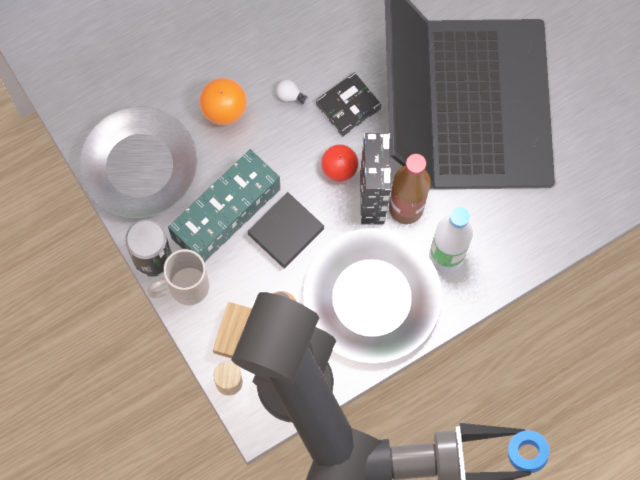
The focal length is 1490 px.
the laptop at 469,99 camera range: 8.4 ft
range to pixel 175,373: 10.3 ft
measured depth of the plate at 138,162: 8.3 ft
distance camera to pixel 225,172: 8.1 ft
